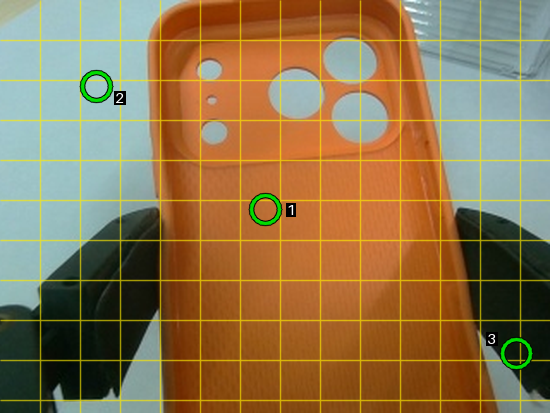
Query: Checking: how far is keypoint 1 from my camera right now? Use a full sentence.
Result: From the viewpoint of this photo, keypoint 1 is 9.0 cm away.
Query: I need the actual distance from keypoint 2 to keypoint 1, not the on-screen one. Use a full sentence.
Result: Measured point to point, keypoint 2 and keypoint 1 are 19.8 cm apart.
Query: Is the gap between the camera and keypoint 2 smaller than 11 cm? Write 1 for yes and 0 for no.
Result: 0
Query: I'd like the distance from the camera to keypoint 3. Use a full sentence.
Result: Keypoint 3 has a depth from the camera of 6.8 cm.
